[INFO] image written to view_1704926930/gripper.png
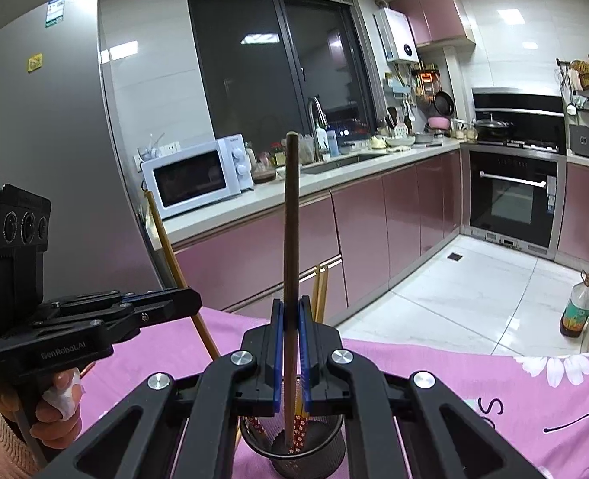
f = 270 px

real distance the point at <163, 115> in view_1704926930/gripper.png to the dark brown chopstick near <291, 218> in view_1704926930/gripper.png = 138 centimeters.
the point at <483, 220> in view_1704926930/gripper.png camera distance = 174 centimeters.
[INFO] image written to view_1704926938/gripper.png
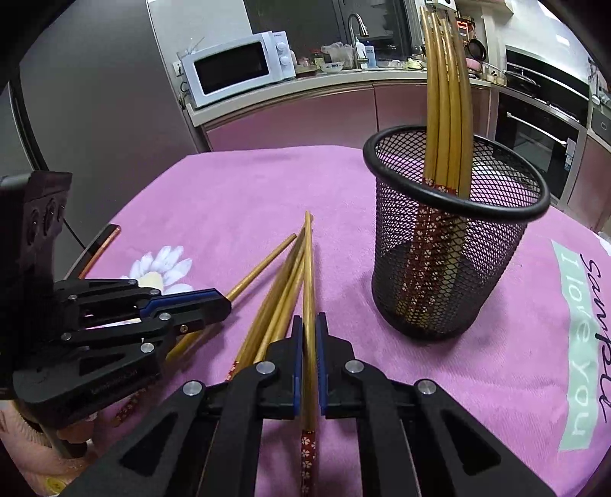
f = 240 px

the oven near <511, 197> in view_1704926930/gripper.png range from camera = 146 centimeters.
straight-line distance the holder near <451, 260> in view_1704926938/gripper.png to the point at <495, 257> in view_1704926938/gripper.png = 2 centimeters.
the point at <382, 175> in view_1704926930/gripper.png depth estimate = 127 centimeters.
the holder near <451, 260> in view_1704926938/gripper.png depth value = 8 centimeters.
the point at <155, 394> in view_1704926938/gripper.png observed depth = 12 centimeters.
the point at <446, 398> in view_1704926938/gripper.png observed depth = 6 centimeters.
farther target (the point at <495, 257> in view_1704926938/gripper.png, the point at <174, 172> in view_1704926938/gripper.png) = The point at <174, 172> in view_1704926938/gripper.png.
